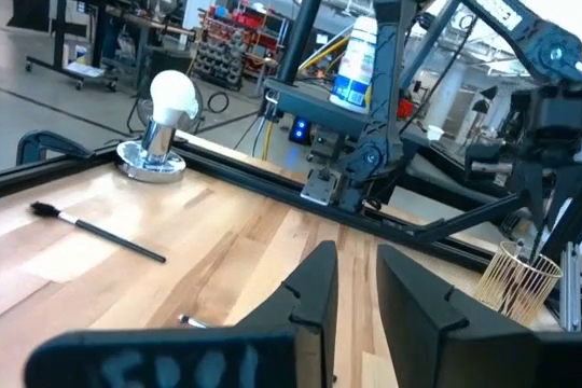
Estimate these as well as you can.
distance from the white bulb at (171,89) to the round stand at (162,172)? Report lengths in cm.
11.8
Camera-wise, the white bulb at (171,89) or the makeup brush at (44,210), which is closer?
makeup brush
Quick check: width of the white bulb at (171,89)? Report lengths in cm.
5.8
